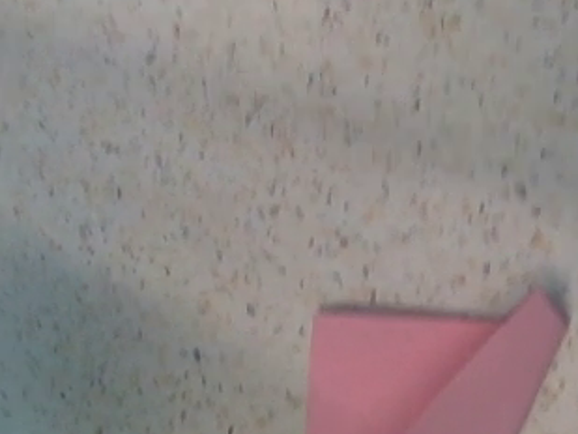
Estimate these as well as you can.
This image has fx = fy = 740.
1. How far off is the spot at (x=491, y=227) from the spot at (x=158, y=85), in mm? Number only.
141
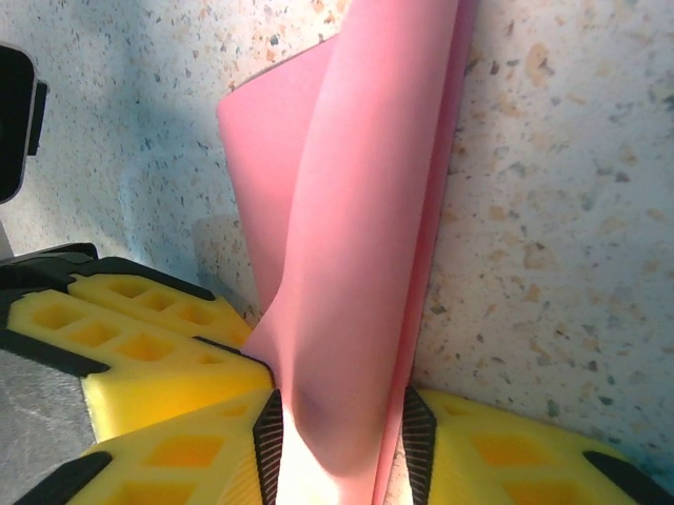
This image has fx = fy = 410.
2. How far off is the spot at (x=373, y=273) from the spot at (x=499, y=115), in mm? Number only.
35
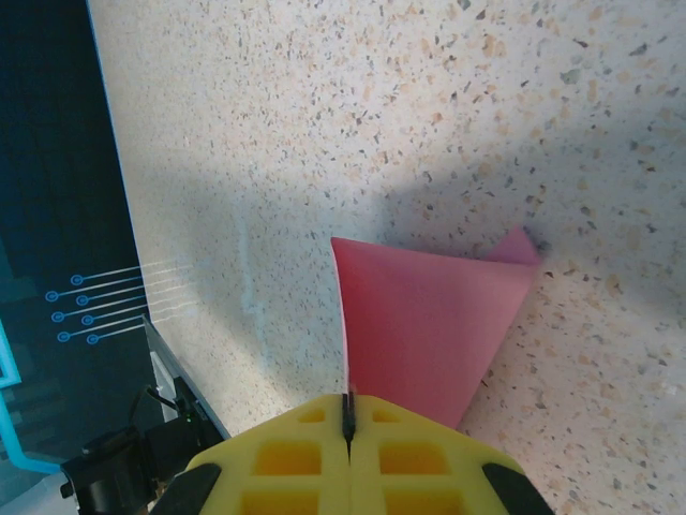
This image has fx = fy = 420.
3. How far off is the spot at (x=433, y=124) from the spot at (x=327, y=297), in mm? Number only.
109
